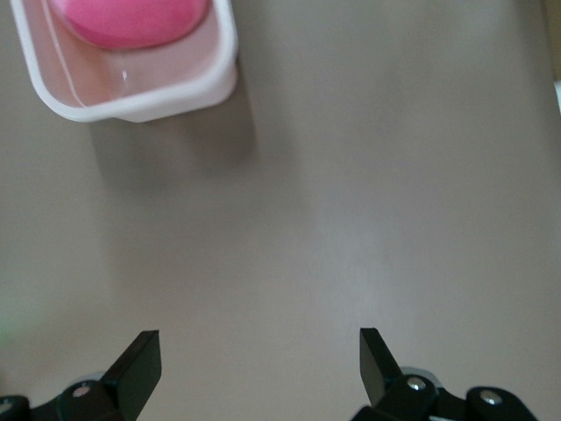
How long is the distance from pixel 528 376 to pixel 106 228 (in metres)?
0.671

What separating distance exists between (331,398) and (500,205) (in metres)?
0.379

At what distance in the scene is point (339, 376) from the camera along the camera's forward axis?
0.512m

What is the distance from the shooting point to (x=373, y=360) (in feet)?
0.404

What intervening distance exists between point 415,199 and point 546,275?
21.7 cm

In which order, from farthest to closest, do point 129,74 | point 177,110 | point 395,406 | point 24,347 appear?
1. point 24,347
2. point 129,74
3. point 177,110
4. point 395,406

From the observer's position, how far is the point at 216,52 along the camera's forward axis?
50.2 cm

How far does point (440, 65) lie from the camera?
18.93 inches

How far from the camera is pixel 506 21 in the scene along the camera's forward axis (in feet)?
1.548

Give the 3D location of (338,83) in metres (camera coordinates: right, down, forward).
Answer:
(0.082, -0.186, 0.493)

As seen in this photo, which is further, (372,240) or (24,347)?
(24,347)

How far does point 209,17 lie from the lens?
1.636 ft

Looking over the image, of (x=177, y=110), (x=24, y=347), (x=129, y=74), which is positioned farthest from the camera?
(x=24, y=347)

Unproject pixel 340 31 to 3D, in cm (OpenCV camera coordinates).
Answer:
(8.4, -26.2, 48.9)

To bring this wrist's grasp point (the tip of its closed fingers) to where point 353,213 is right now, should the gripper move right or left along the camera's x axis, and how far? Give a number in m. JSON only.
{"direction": "right", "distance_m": 0.115}

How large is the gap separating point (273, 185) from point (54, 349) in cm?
44.5

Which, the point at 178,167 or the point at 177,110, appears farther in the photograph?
the point at 178,167

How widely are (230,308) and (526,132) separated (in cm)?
50.0

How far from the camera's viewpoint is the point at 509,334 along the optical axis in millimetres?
490

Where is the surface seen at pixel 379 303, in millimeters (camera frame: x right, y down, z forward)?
(143, 135, 503)

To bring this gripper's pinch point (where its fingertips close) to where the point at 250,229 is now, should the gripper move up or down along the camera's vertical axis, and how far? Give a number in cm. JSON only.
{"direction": "up", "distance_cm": 3.3}

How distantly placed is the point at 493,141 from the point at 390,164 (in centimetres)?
14.8

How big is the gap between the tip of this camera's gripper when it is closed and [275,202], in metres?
0.352

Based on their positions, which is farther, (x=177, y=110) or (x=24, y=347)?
(x=24, y=347)

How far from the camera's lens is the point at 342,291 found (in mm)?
506

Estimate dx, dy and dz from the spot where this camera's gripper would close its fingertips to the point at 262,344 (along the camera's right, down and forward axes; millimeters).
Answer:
(-20, 143, 355)

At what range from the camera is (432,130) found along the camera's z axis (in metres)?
0.486
